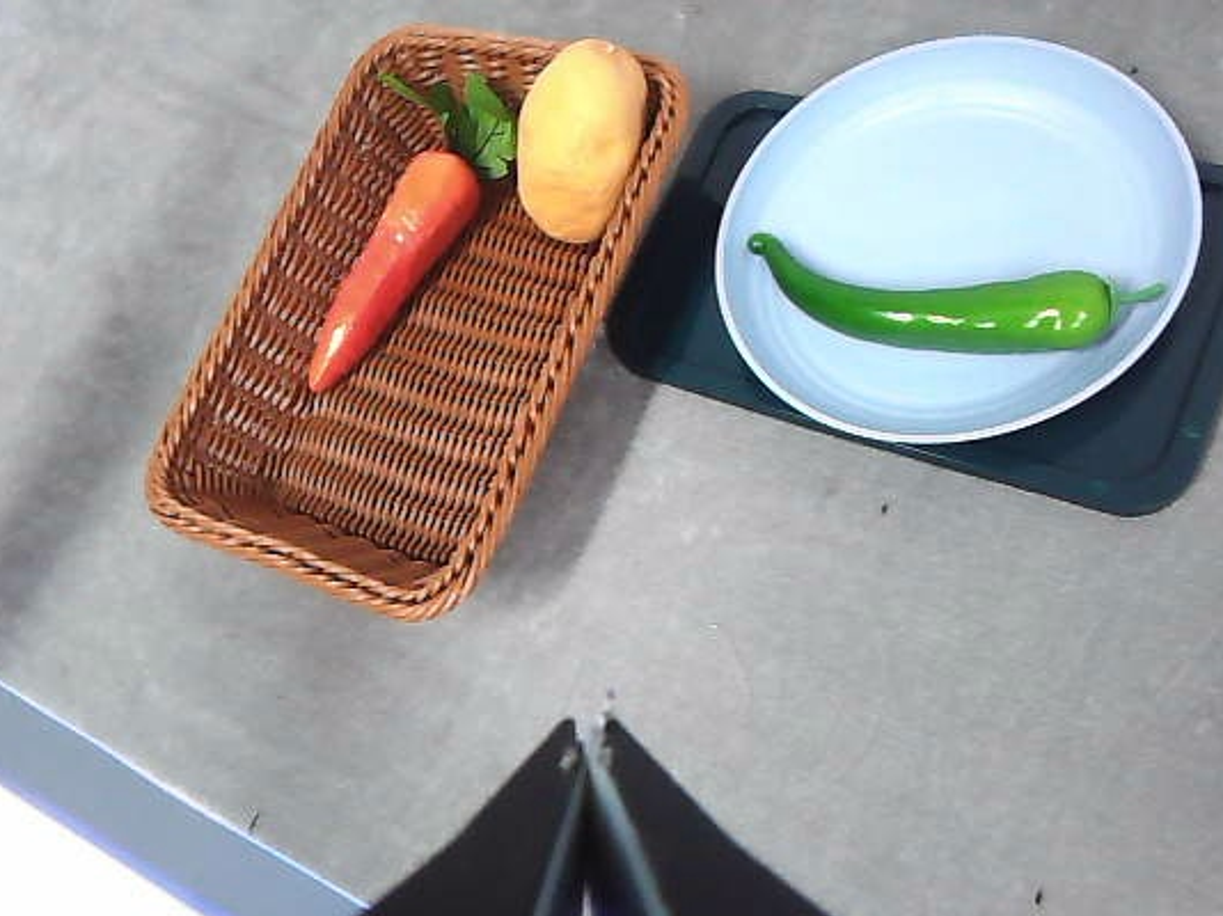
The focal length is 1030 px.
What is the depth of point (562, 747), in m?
0.12
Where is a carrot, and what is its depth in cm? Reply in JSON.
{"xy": [397, 266], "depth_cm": 51.5}
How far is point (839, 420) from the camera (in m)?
0.45
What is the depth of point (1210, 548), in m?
0.41
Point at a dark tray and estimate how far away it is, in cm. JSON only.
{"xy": [1180, 424], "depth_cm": 41.7}
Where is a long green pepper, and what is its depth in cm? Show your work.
Pixel: (940, 308)
Edges: (779, 284), (1116, 324)
Apparent size = √((1116 - 779)² + (324 - 284)²) = 339 px
True size ≈ 13.9 cm
Depth = focal length · true size / apparent size = 1030 · 13.9 / 339 = 42.2 cm
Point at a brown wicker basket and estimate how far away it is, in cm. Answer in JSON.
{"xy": [330, 470], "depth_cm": 52.4}
